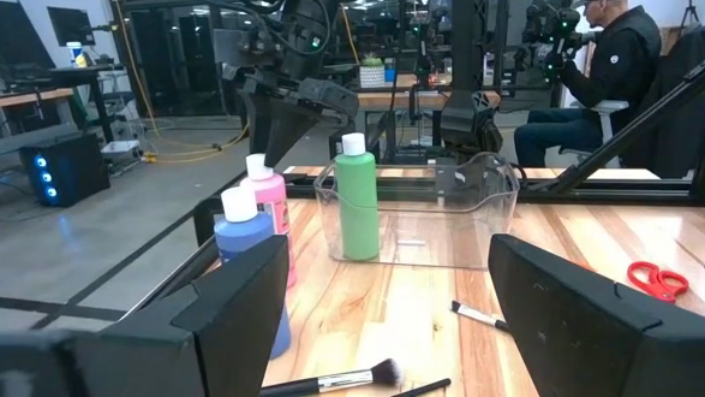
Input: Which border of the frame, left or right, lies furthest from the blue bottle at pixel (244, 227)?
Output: right
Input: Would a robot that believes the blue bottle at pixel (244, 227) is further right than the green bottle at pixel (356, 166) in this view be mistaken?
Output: yes
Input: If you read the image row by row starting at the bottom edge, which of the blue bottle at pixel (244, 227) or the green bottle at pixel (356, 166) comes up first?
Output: the blue bottle
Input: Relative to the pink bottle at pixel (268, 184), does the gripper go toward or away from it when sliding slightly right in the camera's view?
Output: away from
